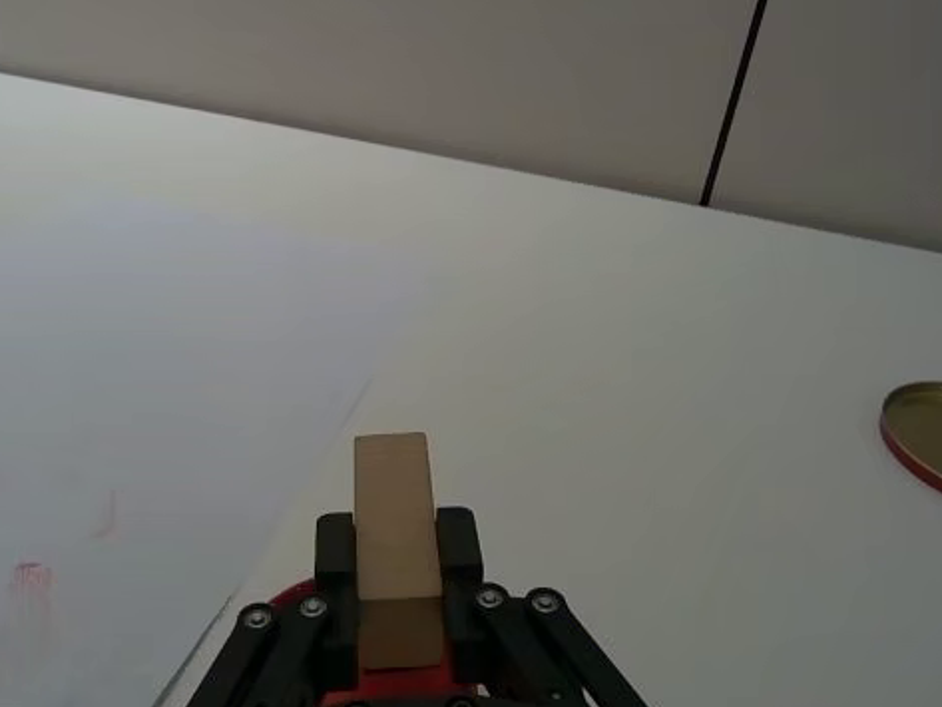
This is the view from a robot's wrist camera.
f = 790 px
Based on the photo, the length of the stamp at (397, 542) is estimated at 5.2 centimetres.
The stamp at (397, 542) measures 1.8 centimetres across.
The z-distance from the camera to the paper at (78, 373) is 31.3 centimetres.
